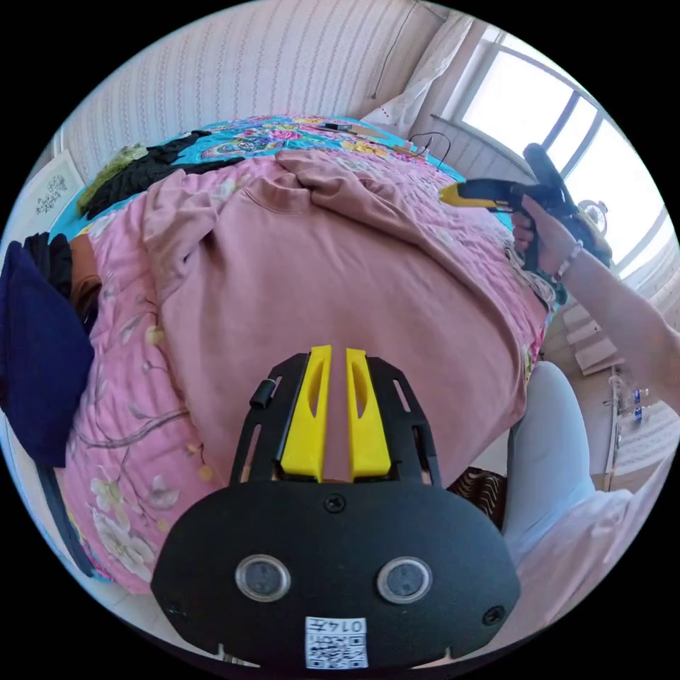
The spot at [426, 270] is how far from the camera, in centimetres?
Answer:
Roughly 30.4 centimetres from the viewpoint.
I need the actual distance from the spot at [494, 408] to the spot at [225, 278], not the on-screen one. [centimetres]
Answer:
Looks like 42.3 centimetres.
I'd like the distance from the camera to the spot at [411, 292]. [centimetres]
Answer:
It's roughly 27.8 centimetres from the lens.
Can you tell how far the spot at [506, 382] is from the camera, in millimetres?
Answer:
258 millimetres, roughly.
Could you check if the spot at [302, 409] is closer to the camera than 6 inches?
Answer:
Yes
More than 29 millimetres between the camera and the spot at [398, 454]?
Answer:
Yes
